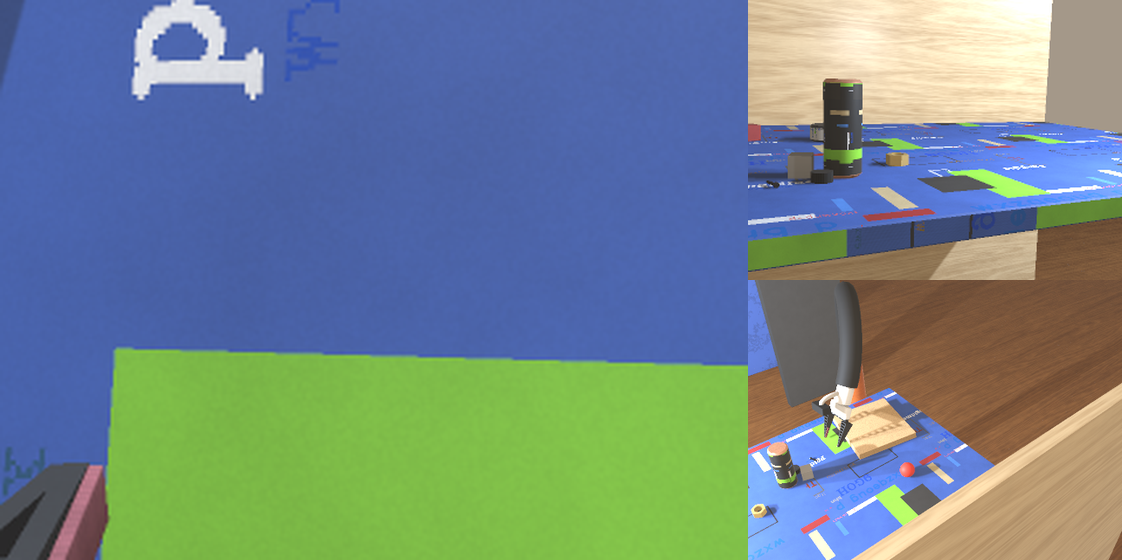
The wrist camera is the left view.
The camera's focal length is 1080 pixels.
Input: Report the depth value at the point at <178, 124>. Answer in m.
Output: 0.14 meters
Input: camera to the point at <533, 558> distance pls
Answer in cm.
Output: 12 centimeters
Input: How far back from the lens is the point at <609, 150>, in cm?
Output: 13 centimeters
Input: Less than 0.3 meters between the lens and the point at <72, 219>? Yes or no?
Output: yes
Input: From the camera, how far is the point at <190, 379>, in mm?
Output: 133 millimeters
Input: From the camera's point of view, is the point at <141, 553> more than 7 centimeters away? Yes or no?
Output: yes
